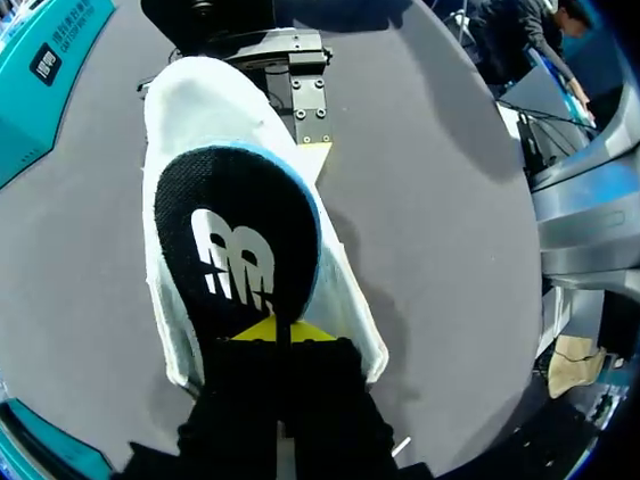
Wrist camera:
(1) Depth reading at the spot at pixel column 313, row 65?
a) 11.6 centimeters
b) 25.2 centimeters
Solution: a
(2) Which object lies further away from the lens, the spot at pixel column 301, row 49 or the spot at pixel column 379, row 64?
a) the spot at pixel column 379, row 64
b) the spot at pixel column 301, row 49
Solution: a
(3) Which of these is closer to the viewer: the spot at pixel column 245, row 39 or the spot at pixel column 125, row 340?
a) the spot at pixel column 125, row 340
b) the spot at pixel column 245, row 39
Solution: b
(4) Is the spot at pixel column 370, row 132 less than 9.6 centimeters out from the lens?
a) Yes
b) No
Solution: b
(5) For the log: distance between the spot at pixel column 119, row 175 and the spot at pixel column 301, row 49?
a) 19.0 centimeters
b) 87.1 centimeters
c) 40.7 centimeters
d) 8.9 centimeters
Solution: a
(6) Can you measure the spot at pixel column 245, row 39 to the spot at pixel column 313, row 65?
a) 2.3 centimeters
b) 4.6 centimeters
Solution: b
